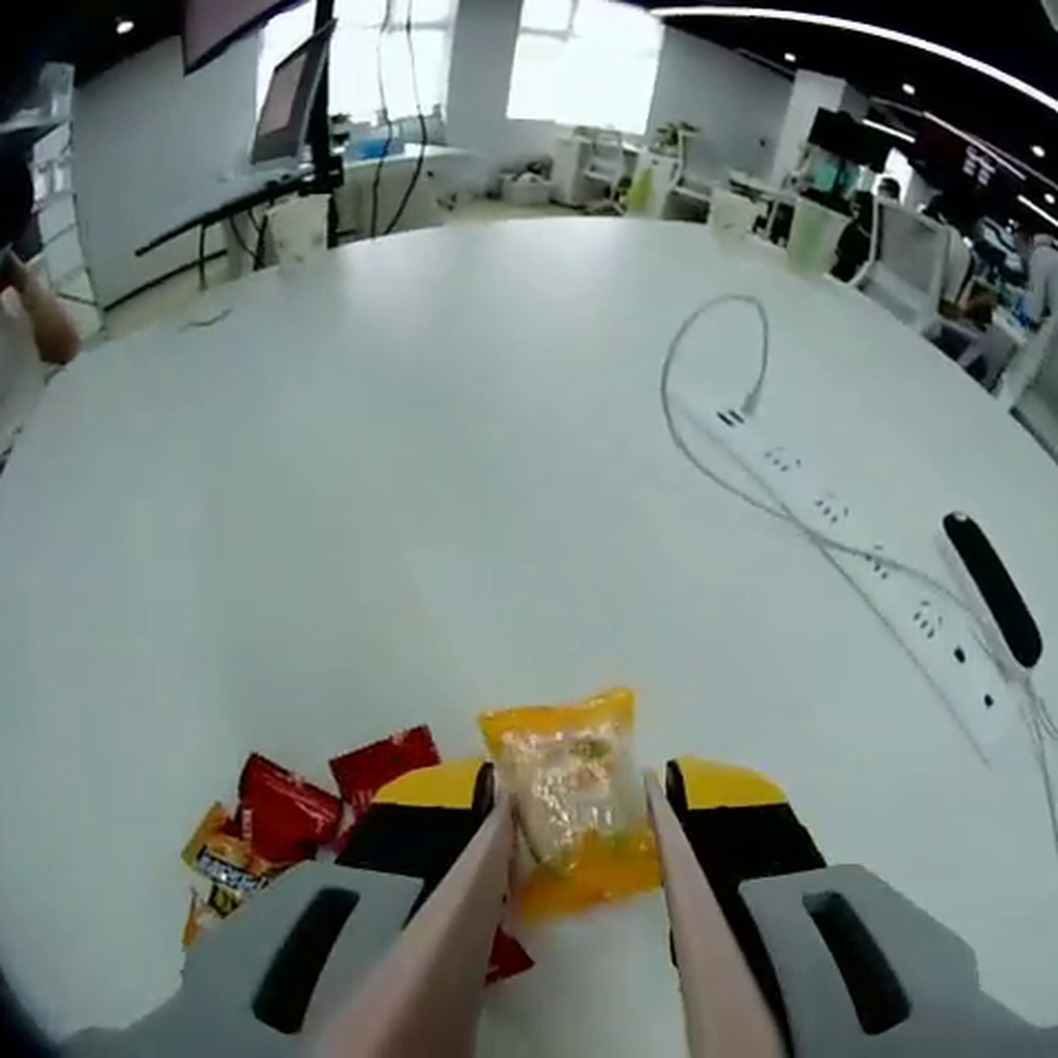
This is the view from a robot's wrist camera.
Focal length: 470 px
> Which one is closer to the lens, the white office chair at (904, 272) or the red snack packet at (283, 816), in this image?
the red snack packet
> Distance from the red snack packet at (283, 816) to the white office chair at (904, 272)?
209.1 centimeters
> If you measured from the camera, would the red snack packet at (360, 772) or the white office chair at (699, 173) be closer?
the red snack packet
